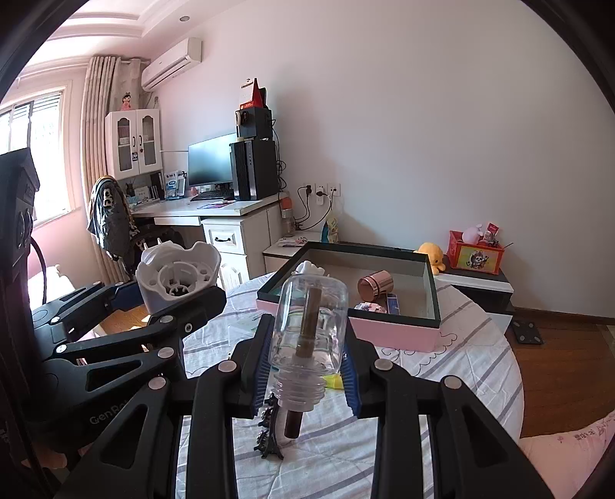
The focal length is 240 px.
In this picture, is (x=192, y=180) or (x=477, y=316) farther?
(x=192, y=180)

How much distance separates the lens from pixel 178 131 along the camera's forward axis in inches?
69.80

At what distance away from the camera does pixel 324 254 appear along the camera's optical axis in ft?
1.810

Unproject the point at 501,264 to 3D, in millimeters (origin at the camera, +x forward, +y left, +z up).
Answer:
(1173, -1326, -10)

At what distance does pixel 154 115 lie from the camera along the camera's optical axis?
5.717ft

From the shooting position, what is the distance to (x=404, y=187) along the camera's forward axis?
1.289 m

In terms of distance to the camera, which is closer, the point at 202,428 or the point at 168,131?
the point at 202,428

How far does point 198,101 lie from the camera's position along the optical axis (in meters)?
1.572

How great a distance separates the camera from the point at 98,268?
1698mm

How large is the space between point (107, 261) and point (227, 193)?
146.5 cm

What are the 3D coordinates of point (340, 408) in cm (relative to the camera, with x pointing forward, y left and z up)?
(23.2, -4.3, -16.6)

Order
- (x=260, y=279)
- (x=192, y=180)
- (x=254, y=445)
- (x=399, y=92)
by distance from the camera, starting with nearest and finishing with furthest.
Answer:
1. (x=254, y=445)
2. (x=260, y=279)
3. (x=399, y=92)
4. (x=192, y=180)

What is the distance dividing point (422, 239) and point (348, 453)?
1.425 meters

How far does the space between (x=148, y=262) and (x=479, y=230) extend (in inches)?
57.54

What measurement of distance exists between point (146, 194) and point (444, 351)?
8.759 ft

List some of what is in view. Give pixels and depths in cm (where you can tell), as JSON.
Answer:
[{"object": "bed", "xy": [461, 369], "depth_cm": 24.8}, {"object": "glass bottle", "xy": [311, 326]}, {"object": "copper cup", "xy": [375, 286], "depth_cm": 39.5}, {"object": "tray", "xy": [432, 303], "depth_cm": 33.0}]

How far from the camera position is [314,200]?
1533 mm

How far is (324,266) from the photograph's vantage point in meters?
0.551
